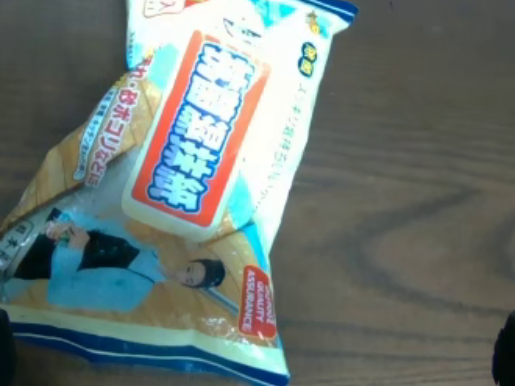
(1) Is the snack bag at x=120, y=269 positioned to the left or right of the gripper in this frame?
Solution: left
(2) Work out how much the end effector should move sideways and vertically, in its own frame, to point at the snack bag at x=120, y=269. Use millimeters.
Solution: left: 52, down: 57
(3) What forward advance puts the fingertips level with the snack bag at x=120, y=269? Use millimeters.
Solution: 92
